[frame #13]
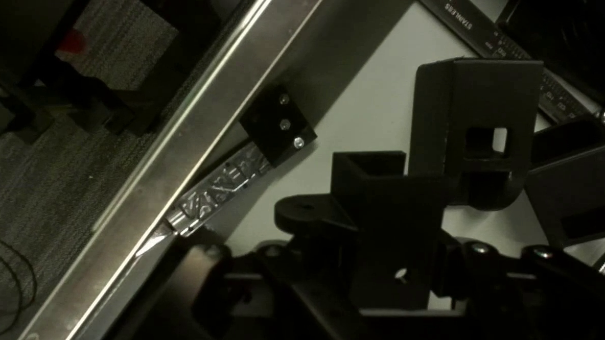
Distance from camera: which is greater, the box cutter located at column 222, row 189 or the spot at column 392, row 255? the box cutter located at column 222, row 189
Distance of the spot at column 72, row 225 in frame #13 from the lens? 100.7 cm
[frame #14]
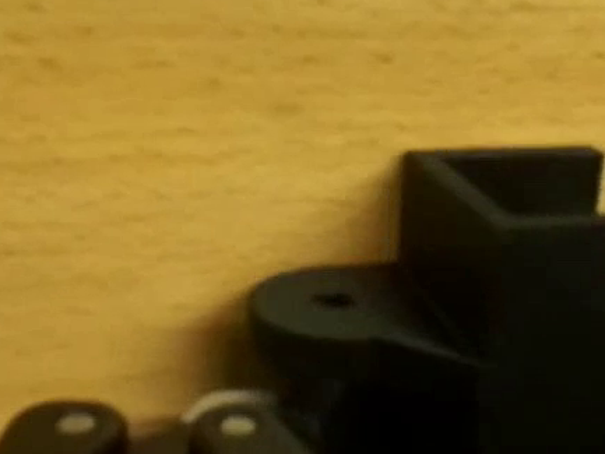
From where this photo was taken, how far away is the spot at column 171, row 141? 14.4 cm
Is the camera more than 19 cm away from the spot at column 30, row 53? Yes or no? no
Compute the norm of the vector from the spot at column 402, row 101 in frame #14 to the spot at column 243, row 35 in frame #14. 2.6 cm
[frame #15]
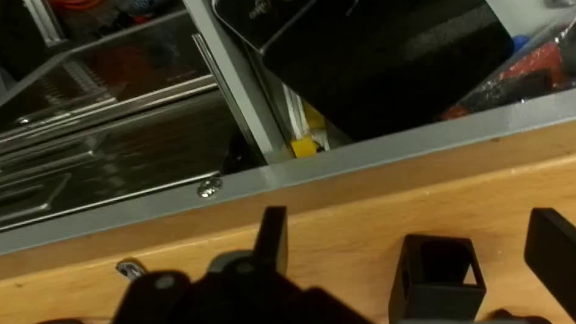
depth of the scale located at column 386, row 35 32.6 cm
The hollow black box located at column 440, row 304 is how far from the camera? 26.6 cm
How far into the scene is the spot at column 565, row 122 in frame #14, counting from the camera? 15.9 cm
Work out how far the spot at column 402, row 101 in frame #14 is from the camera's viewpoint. 15.1 cm
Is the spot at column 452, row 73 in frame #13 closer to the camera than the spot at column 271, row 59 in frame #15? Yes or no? yes
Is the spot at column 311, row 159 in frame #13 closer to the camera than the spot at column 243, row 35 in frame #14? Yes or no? no
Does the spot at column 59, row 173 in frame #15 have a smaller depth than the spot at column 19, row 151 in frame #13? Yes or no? yes
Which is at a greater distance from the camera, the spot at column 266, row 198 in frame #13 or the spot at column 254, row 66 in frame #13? the spot at column 266, row 198 in frame #13
